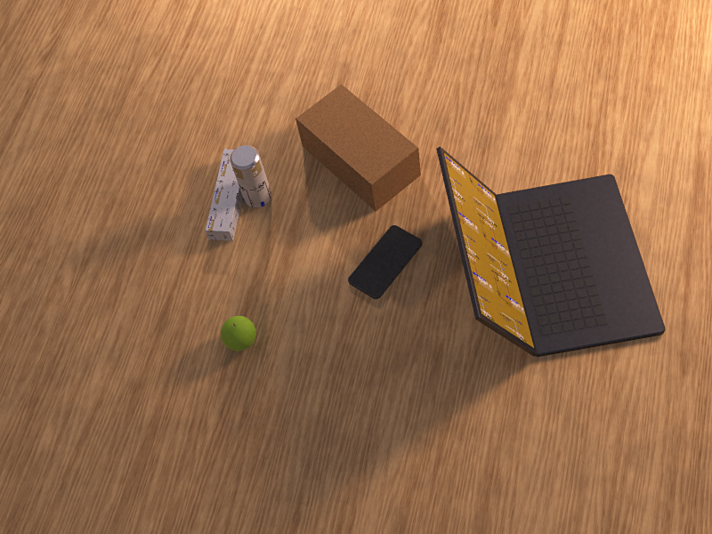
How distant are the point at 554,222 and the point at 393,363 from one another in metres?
0.387

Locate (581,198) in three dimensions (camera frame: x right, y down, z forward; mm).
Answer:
(407, -123, 1855)

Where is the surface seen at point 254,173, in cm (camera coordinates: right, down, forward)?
(-18.0, -16.8, 183.9)

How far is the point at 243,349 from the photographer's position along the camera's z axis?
1764 millimetres

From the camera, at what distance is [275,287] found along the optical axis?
1.844 meters

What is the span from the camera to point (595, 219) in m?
1.831

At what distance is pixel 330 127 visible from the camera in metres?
1.898

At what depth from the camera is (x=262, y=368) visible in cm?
176.7

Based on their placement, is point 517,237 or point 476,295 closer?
point 476,295

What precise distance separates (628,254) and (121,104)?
1.045 m

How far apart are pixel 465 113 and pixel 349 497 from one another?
785mm

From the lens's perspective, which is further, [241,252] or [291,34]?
[291,34]

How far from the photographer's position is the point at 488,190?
1847 mm

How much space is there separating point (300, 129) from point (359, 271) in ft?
1.002

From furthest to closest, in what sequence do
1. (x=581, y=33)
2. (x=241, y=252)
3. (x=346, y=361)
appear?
(x=581, y=33) > (x=241, y=252) > (x=346, y=361)

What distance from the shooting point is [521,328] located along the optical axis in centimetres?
169.6

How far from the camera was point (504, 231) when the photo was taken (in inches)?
72.07
